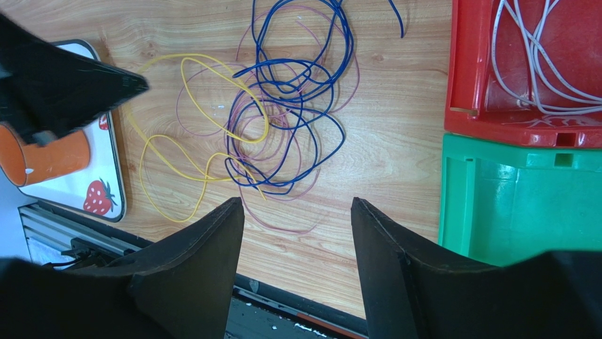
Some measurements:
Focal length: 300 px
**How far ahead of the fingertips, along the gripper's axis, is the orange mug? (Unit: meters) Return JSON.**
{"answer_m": 0.180}

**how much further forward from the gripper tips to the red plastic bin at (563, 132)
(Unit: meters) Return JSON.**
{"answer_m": 0.025}

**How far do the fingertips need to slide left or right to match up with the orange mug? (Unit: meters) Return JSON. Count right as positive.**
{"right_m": -0.359}

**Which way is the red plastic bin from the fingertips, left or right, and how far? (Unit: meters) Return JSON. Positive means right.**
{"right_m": 0.131}

